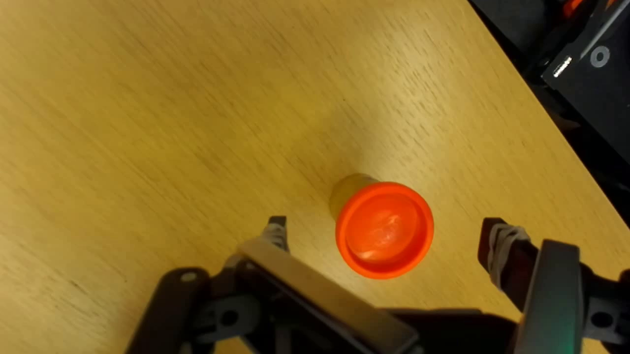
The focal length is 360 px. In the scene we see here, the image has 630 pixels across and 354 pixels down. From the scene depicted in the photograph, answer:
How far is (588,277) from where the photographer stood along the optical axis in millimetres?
112

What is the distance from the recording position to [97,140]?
0.201 metres

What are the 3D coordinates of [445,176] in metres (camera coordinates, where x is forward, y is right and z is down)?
(0.239, 0.085, -0.001)

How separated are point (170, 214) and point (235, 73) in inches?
3.62

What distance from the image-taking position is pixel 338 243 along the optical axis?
0.594 feet

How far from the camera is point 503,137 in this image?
0.781 ft

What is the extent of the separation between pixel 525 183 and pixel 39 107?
30.0cm

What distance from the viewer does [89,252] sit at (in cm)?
21.4

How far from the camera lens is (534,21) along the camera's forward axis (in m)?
0.326

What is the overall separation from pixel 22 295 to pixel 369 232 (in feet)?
0.681

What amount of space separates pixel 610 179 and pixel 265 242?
414 millimetres

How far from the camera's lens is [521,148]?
24.2 cm

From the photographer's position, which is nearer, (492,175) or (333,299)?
(333,299)

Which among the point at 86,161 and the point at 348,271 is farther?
the point at 348,271

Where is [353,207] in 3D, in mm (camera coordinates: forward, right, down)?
(176, 18, 14)

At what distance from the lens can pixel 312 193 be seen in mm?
227

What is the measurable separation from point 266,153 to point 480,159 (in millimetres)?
140

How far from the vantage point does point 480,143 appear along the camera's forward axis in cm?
23.6

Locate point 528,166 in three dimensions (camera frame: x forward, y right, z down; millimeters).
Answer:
(246, 144, -8)

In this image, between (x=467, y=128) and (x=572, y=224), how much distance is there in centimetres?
11.5

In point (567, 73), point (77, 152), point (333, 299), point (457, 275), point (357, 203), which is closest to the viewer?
point (333, 299)

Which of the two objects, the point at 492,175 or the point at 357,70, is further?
the point at 492,175

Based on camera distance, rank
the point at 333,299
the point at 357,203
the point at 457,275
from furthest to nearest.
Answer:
the point at 457,275 > the point at 357,203 > the point at 333,299
